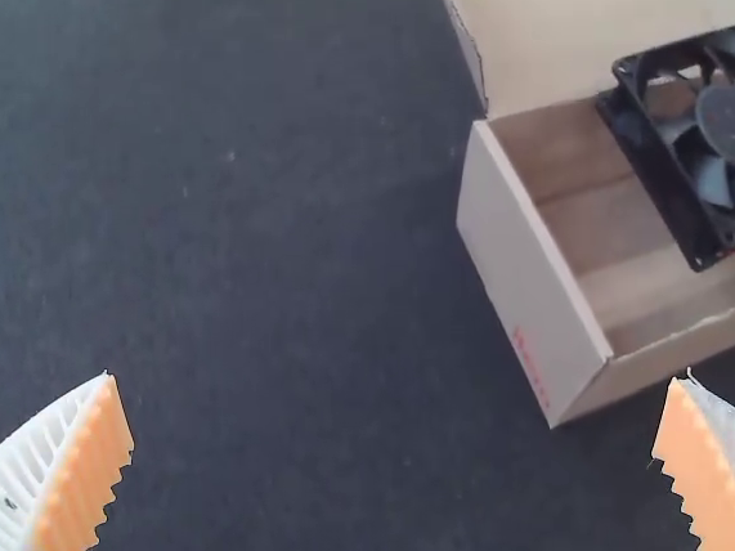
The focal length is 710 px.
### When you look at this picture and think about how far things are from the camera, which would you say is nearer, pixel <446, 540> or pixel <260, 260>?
Pixel <446, 540>.

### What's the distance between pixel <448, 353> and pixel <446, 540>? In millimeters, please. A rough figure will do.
Around 96 mm.

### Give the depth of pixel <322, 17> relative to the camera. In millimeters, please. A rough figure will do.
Around 477 mm.

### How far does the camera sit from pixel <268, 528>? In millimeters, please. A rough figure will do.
Around 312 mm.

